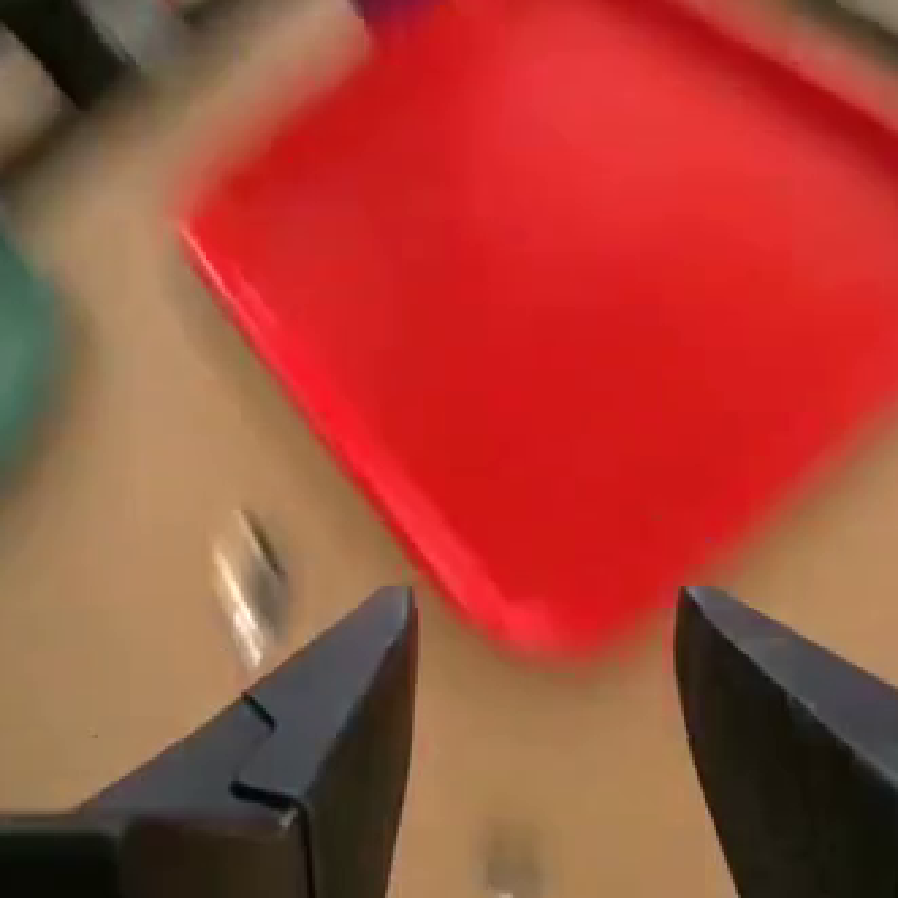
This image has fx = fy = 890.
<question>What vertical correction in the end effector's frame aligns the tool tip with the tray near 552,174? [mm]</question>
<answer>48 up</answer>
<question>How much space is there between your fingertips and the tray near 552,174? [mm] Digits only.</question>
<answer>370</answer>
